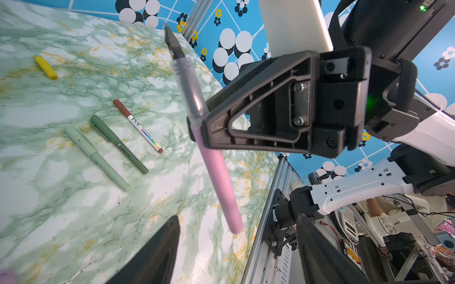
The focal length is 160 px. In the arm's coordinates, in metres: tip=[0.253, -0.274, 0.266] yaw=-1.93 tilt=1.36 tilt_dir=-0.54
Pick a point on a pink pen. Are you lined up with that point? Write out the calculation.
Pink pen: pixel (182, 67)
Spot straight below the gripper: (118, 279)
Error right in the picture ≈ -0.065 m (measured in the arm's xy plane; from this camera angle, the point appears right of the landing spot)
Error up in the picture ≈ 0.037 m
Picture right, in the arm's axes = (cos(yaw), sin(yaw)) = (cos(-1.93), sin(-1.93)) = (-0.352, -0.936)
Picture up, in the arm's axes = (-sin(yaw), cos(yaw)) = (0.936, -0.352)
Move = error right × picture right + error up × picture up = -0.065 × (-0.352, -0.936) + 0.037 × (0.936, -0.352) = (0.058, 0.048) m
Goal = tip + move = (0.253, -0.274) + (0.058, 0.048) = (0.311, -0.226) m
Length of the move = √(0.058² + 0.048²) = 0.075 m
Lined up (within 0.02 m)? 0.075 ≥ 0.02, so no
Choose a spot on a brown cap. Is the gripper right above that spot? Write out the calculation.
Brown cap: pixel (119, 104)
Spot straight below the gripper: (118, 279)
Error right in the picture ≈ -0.130 m
Error up in the picture ≈ 0.253 m
Picture right, in the arm's axes = (cos(yaw), sin(yaw)) = (cos(-1.93), sin(-1.93)) = (-0.352, -0.936)
Picture up, in the arm's axes = (-sin(yaw), cos(yaw)) = (0.936, -0.352)
Move = error right × picture right + error up × picture up = -0.130 × (-0.352, -0.936) + 0.253 × (0.936, -0.352) = (0.283, 0.033) m
Goal = tip + move = (0.253, -0.274) + (0.283, 0.033) = (0.536, -0.241) m
Length of the move = √(0.283² + 0.033²) = 0.285 m
Lined up (within 0.02 m)? 0.285 ≥ 0.02, so no
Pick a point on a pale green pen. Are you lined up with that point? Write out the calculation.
Pale green pen: pixel (76, 136)
Spot straight below the gripper: (118, 279)
Error right in the picture ≈ -0.145 m
Error up in the picture ≈ 0.154 m
Picture right, in the arm's axes = (cos(yaw), sin(yaw)) = (cos(-1.93), sin(-1.93)) = (-0.352, -0.936)
Picture up, in the arm's axes = (-sin(yaw), cos(yaw)) = (0.936, -0.352)
Move = error right × picture right + error up × picture up = -0.145 × (-0.352, -0.936) + 0.154 × (0.936, -0.352) = (0.195, 0.082) m
Goal = tip + move = (0.253, -0.274) + (0.195, 0.082) = (0.448, -0.192) m
Length of the move = √(0.195² + 0.082²) = 0.212 m
Lined up (within 0.02 m)? 0.212 ≥ 0.02, so no
